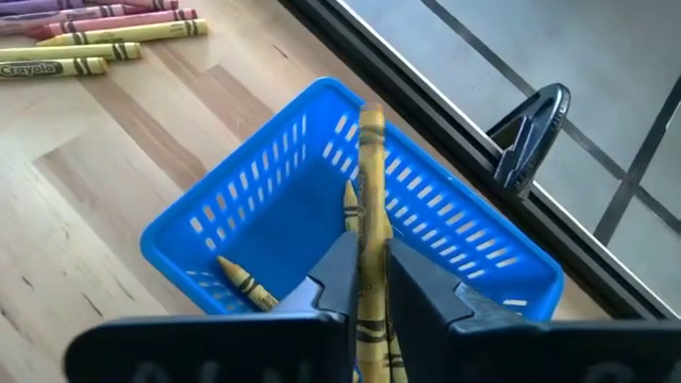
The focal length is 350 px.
[request] How far ahead of your fingertips is the yellow crayon at x=183, y=28, counting only the way the gripper faces? (in inches)
[reply] 5.7 inches
[request] Tell me the gap between the fingertips and the red crayon at x=57, y=28. (in inches)
[reply] 9.0 inches
[request] Measure the sideways offset of the pink crayon at x=15, y=25 from the jaws. (in inches)
[reply] left by 7.7 inches
